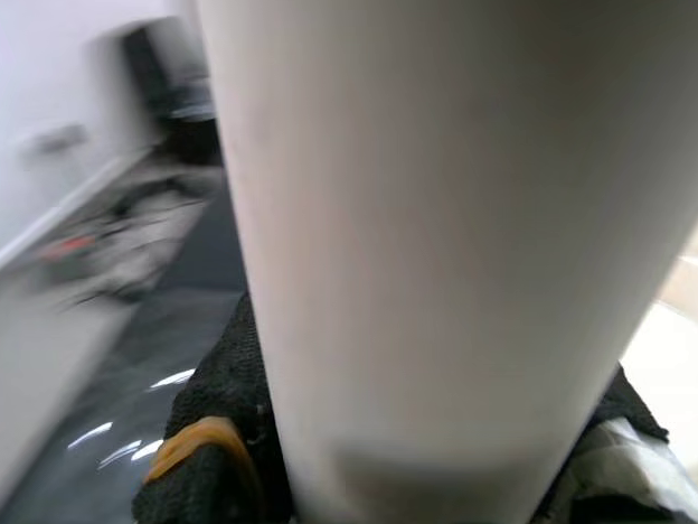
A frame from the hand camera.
Work out how far the spot at pixel (634,85) is from the camera's viewpoint. Give it in centimeters.
Approx. 3.8 cm
delta depth the spot at pixel (148,387) vs the spot at pixel (549,426)? Give it in centimeters.
Approx. 21.0 cm
How far is the spot at pixel (352,427) from me, looking through this camera? Give it in centimeters.
Approx. 6.5 cm
What's the depth of the spot at pixel (192,460) in this frame? Give it in centimeters.
Approx. 6.4 cm
